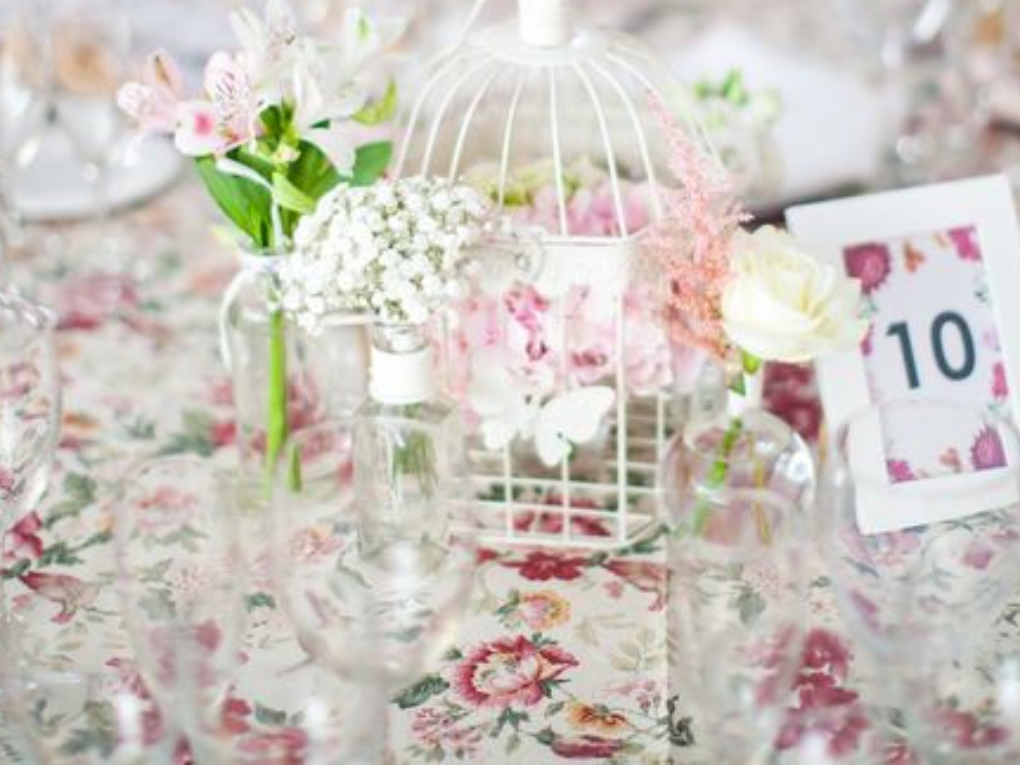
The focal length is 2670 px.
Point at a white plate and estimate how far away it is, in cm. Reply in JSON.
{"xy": [74, 188], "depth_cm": 178.7}
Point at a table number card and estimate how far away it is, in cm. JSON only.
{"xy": [940, 337], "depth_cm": 144.7}
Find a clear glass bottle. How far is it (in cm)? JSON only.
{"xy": [405, 446], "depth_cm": 134.7}
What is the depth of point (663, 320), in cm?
136.7
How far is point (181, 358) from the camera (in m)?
1.612
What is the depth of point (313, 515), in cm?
131.6
